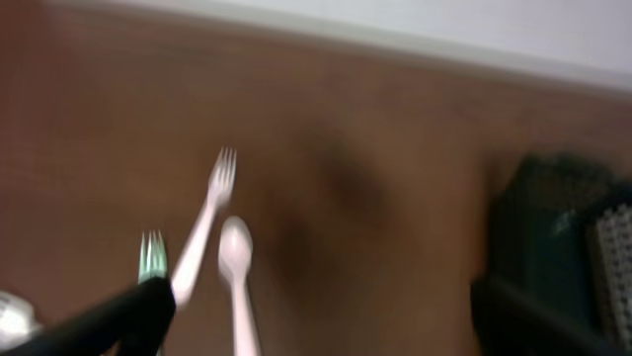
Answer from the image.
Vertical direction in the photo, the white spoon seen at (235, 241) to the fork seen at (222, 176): up.
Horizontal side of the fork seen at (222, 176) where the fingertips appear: right
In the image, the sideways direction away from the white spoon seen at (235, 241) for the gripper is right.
